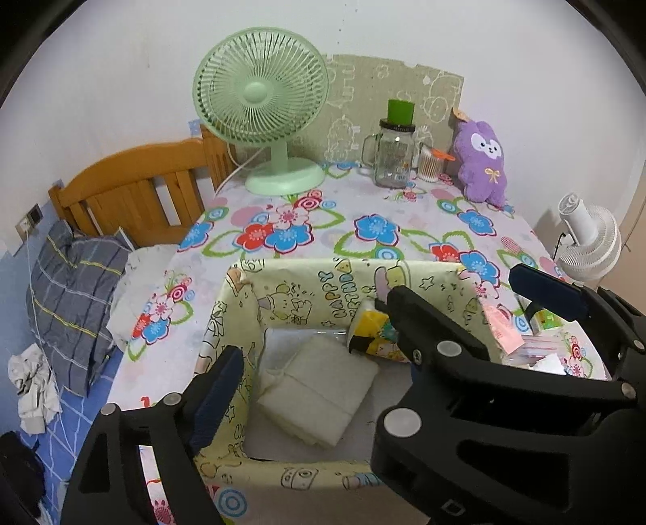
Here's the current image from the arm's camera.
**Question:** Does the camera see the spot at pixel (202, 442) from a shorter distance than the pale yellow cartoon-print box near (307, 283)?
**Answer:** Yes.

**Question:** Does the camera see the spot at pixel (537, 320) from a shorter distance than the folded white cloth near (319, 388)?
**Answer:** No.

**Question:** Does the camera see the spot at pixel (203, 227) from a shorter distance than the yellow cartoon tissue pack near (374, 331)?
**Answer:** No.

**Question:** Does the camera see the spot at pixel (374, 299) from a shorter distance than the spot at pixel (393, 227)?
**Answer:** Yes.

